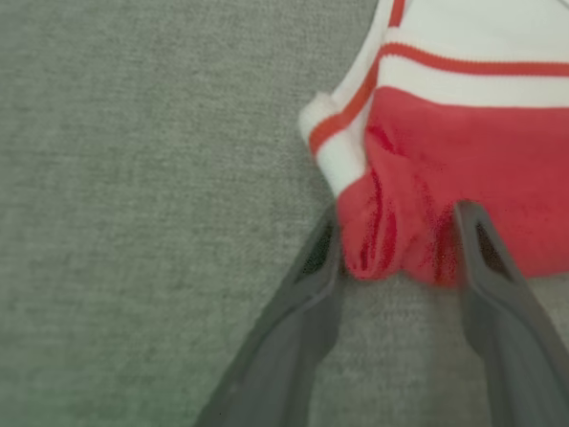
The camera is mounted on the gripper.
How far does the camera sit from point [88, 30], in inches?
5.5 inches
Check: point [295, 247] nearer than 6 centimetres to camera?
no
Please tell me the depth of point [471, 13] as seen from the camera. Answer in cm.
13.1 centimetres
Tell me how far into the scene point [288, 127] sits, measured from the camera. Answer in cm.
12.2 centimetres
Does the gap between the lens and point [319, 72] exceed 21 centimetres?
no
